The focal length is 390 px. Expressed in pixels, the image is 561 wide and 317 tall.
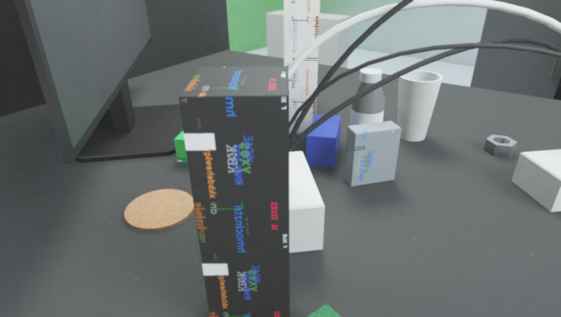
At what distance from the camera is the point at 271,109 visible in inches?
9.55

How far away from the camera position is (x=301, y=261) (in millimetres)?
413

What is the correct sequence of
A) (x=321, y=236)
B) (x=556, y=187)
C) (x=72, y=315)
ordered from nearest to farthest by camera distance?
1. (x=72, y=315)
2. (x=321, y=236)
3. (x=556, y=187)

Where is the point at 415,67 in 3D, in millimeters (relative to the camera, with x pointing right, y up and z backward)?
(140, 95, -407)

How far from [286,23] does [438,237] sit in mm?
381

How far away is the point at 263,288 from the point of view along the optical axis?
31.5 cm

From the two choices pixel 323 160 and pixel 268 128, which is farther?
pixel 323 160

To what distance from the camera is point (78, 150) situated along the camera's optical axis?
0.415 meters

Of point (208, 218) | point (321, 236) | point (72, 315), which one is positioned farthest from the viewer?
point (321, 236)

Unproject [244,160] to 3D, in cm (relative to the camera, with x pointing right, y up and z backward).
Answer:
(-2.4, -0.2, -26.0)

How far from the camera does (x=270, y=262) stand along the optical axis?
30.2cm

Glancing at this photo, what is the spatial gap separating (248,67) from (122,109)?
0.442 m

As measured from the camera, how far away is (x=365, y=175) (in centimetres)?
53.8

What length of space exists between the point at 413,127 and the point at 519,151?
169mm

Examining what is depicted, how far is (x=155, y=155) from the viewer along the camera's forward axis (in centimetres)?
62.4

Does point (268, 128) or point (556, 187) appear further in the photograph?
point (556, 187)

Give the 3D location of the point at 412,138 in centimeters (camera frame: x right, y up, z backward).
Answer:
(22.4, 3.4, -66.3)

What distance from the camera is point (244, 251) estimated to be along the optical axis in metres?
0.296

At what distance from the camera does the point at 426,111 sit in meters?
0.636

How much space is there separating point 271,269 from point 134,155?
39.6 cm

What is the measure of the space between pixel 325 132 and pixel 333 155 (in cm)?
3.7

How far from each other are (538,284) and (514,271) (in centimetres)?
2.3

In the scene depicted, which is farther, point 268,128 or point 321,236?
point 321,236
